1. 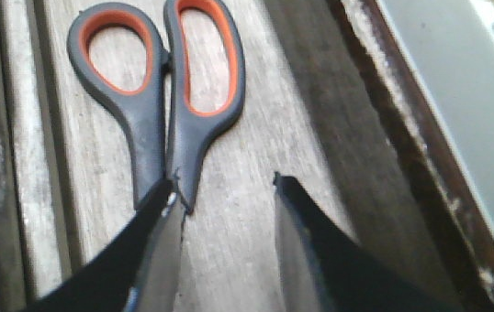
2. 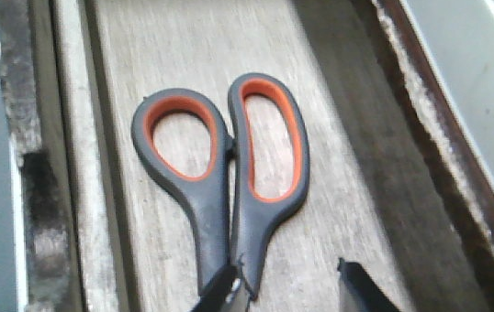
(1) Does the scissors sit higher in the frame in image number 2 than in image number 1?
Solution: no
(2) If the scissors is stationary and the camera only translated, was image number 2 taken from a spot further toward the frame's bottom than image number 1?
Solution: no
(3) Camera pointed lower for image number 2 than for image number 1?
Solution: no
